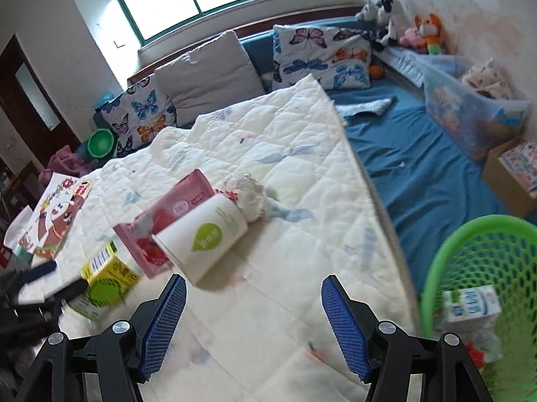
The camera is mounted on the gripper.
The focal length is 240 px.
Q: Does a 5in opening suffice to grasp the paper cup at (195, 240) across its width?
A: Yes.
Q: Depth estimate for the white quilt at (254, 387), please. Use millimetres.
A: It's 166mm away.
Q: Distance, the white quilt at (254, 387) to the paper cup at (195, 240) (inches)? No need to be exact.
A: Roughly 6in in a straight line.
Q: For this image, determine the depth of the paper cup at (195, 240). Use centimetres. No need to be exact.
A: I'd say 22cm.
